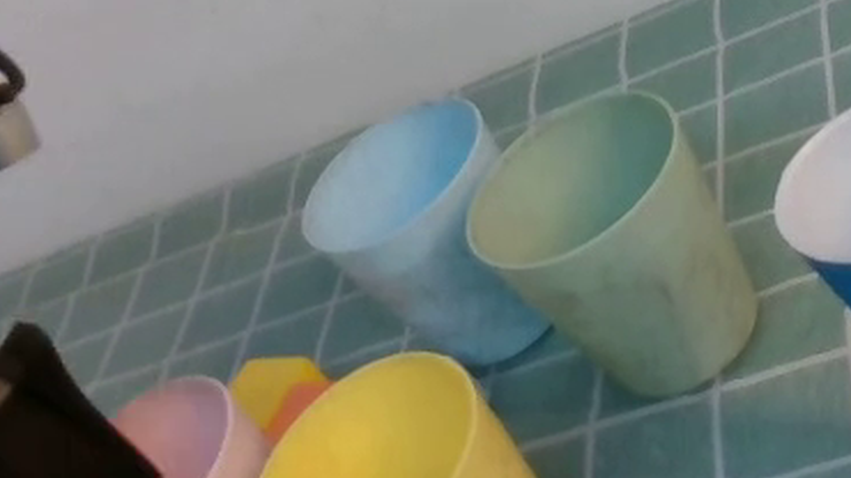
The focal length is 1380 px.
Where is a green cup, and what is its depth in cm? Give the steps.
Location: (654, 297)
Edges: (522, 135), (746, 339)
Size in the image = √((746 - 522)² + (339 - 135)²) = 303 px
Actual size ≈ 10.6 cm
Distance = focal length × actual size / size in the image = 1380 × 10.6 / 303 = 48.3 cm
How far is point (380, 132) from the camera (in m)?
0.547
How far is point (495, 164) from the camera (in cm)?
50.7
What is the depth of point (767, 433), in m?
0.453
